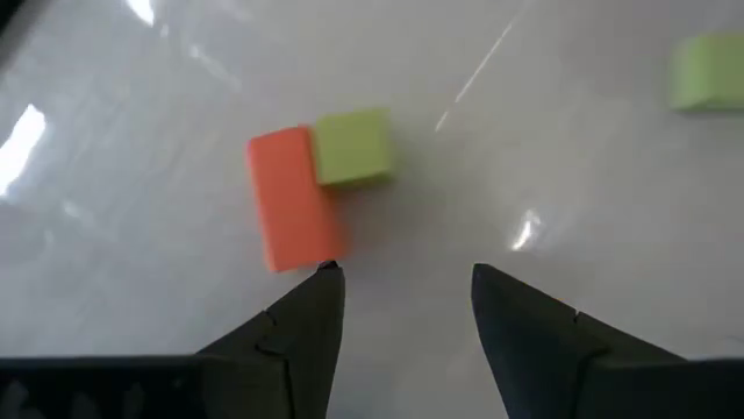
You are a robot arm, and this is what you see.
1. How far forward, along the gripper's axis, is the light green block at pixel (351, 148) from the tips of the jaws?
5.8 centimetres ahead.
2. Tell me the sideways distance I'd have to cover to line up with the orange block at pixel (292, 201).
Looks like 4.5 centimetres to the left.
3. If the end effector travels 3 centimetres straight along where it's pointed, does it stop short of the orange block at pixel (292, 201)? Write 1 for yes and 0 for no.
1
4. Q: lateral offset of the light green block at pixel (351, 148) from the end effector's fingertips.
2.0 centimetres to the left, approximately.
